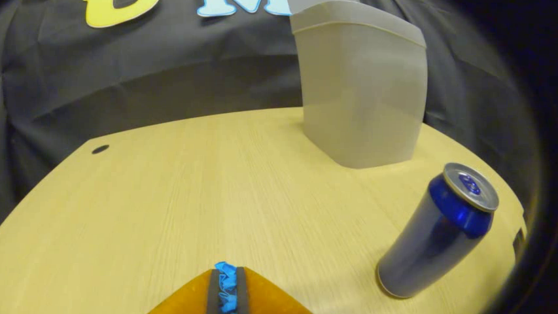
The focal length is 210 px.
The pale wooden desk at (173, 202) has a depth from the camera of 26.6cm.
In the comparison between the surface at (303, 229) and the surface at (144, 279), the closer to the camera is the surface at (144, 279).
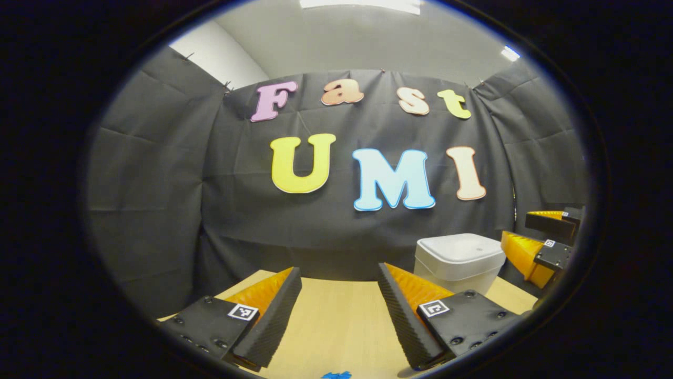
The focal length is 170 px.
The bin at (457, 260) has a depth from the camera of 26.5cm.
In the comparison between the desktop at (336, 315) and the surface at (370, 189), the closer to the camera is the desktop at (336, 315).
